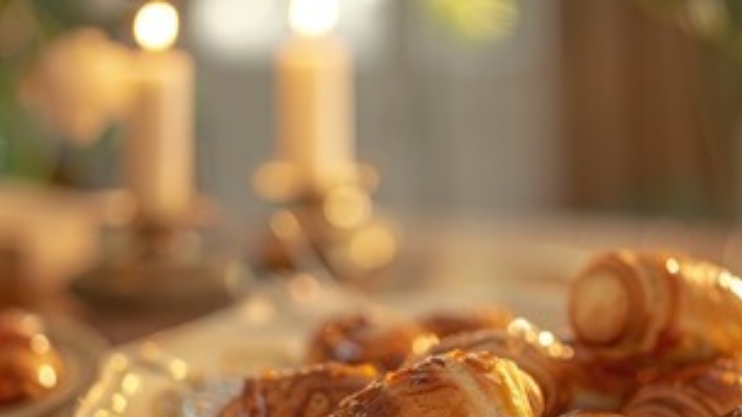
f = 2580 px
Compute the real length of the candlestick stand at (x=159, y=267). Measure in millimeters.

Maybe 90 millimeters.

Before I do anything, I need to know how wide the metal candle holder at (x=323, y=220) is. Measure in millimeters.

Best guess: 91 millimeters.

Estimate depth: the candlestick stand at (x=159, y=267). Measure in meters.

The depth is 1.421 meters.

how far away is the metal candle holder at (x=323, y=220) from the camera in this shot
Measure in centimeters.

The camera is 150.2 centimeters from the metal candle holder at (x=323, y=220).

